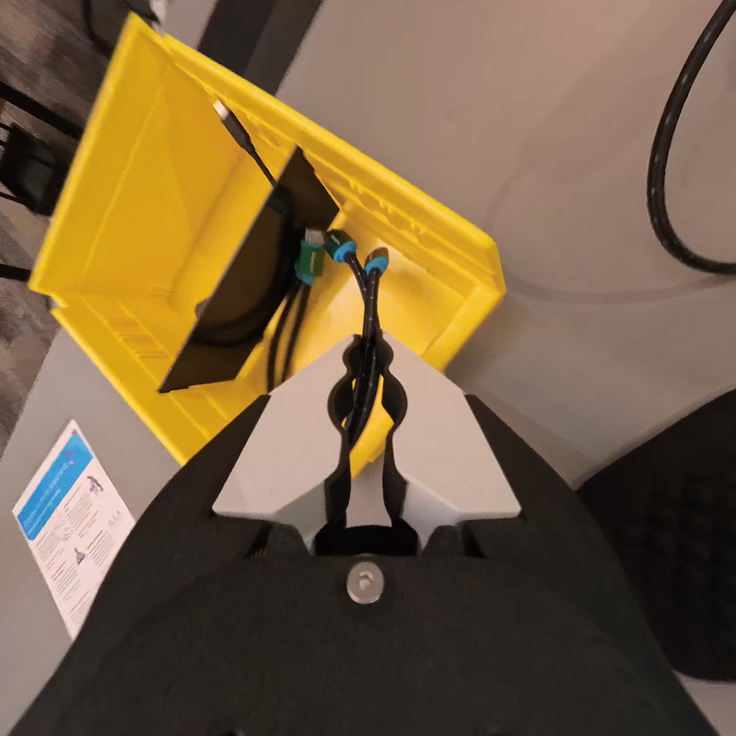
Prompt: Guess how far point <283, 427> is from the lens. (in inches) Return JSON.
Response: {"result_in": 3.3}

Prompt: How far back from the lens is point <653, 184> (inches)? Return JSON.
Response: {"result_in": 6.1}

Prompt: From where the camera sits, does point <113, 371> lie nearer than point <350, 46>? Return JSON.
Response: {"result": true}

Prompt: Work out how far point <653, 184> is from point <691, 362>. (in inches) Return JSON.
Response: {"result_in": 4.5}

